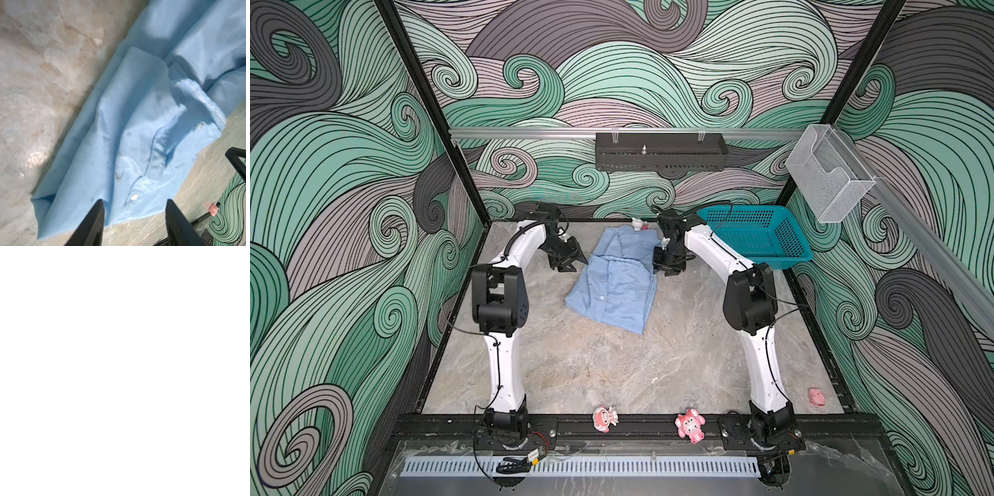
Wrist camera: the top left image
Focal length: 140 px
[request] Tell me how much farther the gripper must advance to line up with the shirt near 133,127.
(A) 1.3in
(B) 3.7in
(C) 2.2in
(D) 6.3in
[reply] (C) 2.2in
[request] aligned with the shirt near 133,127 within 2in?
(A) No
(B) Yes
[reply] (B) Yes
